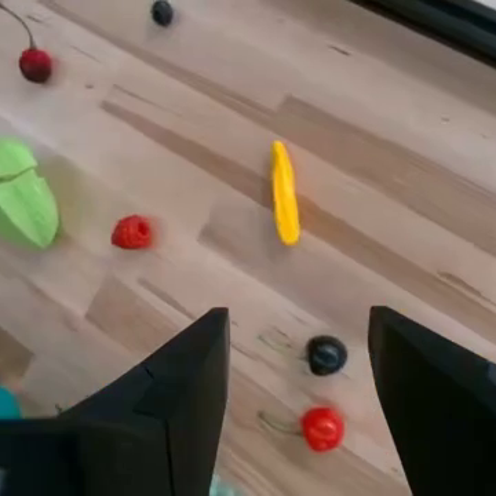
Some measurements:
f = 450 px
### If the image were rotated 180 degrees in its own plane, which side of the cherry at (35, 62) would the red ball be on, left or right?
Left

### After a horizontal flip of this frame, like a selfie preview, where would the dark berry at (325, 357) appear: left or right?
Left

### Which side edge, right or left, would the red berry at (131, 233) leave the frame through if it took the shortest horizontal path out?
Left

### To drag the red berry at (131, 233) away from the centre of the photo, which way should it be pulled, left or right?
Left

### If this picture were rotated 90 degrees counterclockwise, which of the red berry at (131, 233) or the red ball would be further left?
The red berry

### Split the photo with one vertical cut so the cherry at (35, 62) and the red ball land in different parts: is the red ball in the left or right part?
Right

